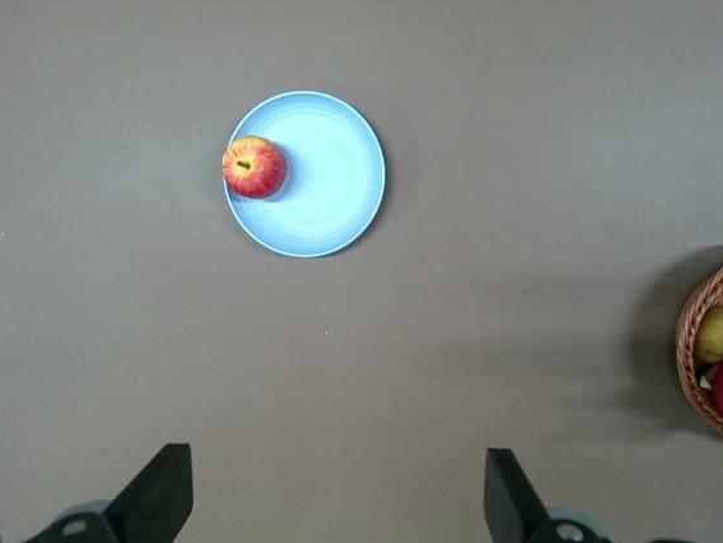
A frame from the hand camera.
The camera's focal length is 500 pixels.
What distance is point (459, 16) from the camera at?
60.7 centimeters
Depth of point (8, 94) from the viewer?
65.3 centimeters
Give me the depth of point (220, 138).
64.2 centimeters
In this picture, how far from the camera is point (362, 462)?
67.7 centimeters
